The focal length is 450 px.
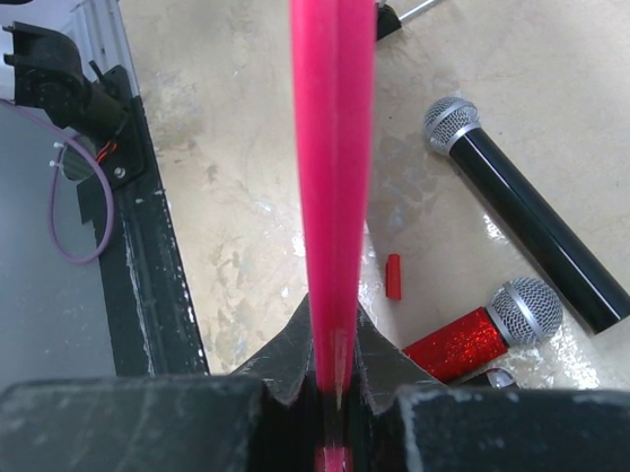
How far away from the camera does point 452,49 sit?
1.451 feet

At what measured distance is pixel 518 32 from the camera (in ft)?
1.367

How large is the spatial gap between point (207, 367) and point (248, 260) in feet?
0.386

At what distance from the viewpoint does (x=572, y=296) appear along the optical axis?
0.311 metres

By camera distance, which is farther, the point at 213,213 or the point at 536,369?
the point at 213,213

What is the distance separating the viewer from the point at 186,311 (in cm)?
48.6

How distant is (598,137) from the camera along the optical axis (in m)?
0.357

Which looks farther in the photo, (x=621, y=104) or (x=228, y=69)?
(x=228, y=69)

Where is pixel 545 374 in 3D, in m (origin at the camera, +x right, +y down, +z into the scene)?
(0.176, 0.105, 0.324)

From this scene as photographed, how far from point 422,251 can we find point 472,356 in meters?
0.109

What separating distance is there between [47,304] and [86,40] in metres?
0.428

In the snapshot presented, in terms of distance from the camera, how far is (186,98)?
0.591 meters

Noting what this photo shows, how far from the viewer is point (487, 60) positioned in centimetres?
42.2

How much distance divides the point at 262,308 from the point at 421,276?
163mm

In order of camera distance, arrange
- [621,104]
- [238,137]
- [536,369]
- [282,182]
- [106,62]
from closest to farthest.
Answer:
[536,369] < [621,104] < [282,182] < [238,137] < [106,62]

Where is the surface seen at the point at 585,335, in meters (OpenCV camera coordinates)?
(0.204, 0.075, 0.320)

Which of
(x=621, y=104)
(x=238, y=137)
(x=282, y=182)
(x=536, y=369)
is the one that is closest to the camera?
(x=536, y=369)

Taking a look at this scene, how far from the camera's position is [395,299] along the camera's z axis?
39.1 centimetres

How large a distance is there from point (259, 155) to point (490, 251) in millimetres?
275

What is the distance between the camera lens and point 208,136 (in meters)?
0.553

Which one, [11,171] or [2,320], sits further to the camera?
[11,171]

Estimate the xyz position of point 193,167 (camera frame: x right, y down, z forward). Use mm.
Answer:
(-146, -82, 548)

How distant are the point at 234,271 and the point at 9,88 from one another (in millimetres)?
307
